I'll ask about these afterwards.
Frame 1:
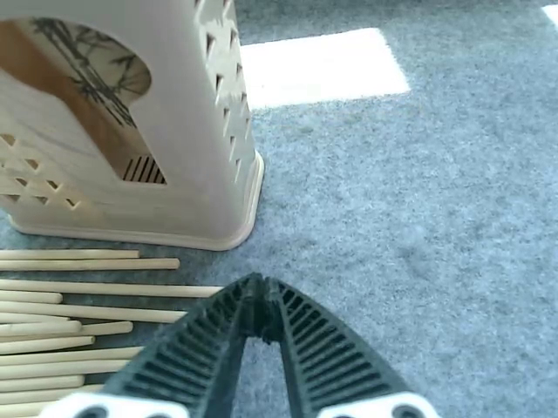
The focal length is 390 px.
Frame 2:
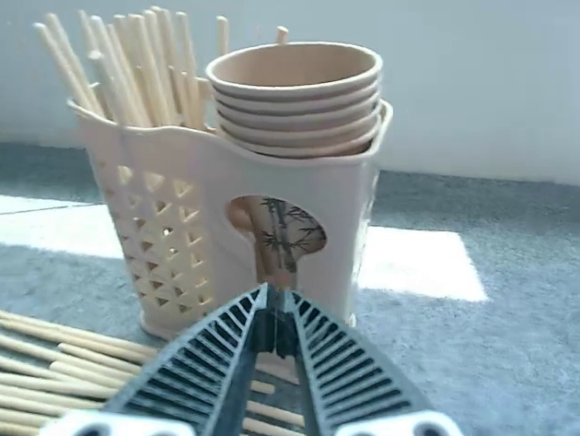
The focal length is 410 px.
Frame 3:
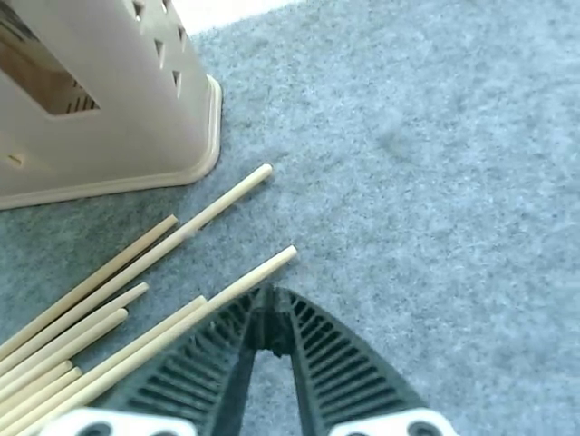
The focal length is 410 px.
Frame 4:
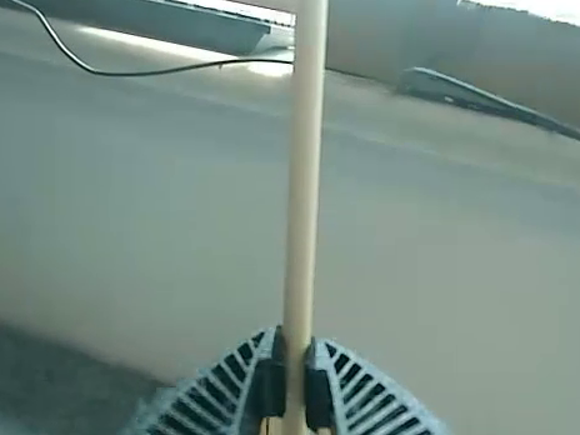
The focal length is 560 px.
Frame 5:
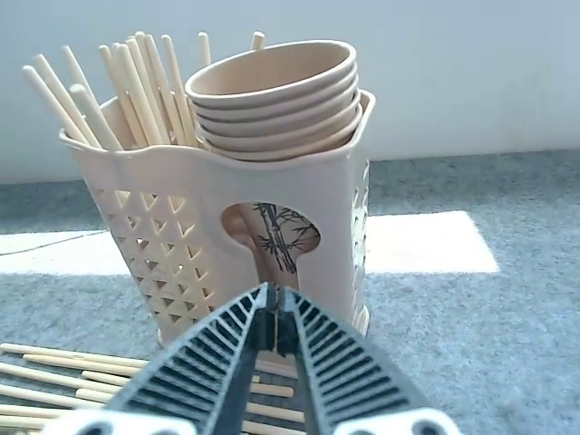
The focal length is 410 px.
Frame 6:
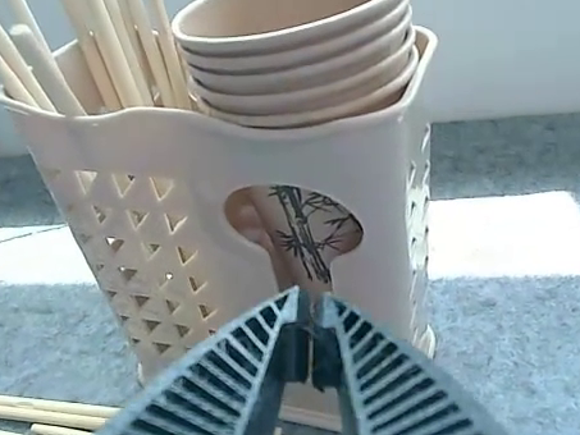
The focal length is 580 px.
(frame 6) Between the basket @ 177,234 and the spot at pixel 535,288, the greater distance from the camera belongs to the spot at pixel 535,288.
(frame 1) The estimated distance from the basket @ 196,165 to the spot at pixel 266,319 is 7cm.
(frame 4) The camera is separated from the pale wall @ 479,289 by 36cm.
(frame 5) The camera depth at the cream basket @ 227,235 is 20cm.
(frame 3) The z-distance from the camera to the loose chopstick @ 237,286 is 18cm.
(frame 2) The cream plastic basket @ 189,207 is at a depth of 20cm.
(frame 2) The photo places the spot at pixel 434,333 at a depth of 29cm.
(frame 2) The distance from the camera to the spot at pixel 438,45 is 40cm.
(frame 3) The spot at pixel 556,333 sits 15cm from the camera.
